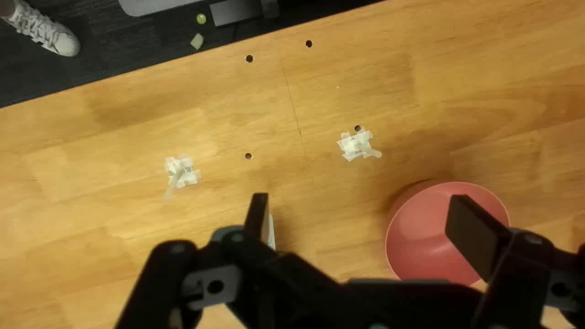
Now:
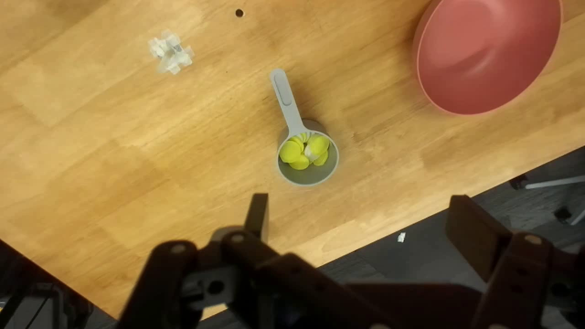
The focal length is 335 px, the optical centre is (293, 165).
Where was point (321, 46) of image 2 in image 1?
[310, 197]
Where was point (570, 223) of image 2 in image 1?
out of view
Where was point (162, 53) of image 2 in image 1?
[173, 169]
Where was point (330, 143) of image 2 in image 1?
hidden
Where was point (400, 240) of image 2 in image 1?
out of view
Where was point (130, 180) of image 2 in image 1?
[104, 266]
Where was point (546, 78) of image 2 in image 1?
hidden
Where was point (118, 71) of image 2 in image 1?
[130, 174]
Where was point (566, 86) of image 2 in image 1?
hidden
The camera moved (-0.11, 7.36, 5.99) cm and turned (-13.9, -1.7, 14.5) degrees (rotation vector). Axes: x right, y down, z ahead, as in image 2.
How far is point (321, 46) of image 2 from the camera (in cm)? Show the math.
Same point in image 1: (310, 197)
Lens distortion: small
Corrected for the turn = (310, 197) rotated by (13.9, 1.7, -14.5) degrees = (317, 109)
Shift in y = 109 - 46 = 63 px
Pixels from centre = 109 - 165 = -56 px
Depth = (focal length * move down - pixels from centre * move ahead) / shift = (335 * 7.36 - (-56) * 5.99) / 63 = (2465.6 - (-335.44)) / 63 = 2801.04 / 63 = 44.5 cm
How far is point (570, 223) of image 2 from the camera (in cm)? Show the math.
Same point in image 1: out of view, so can't triangulate
Depth by eye ~ 166.5 cm
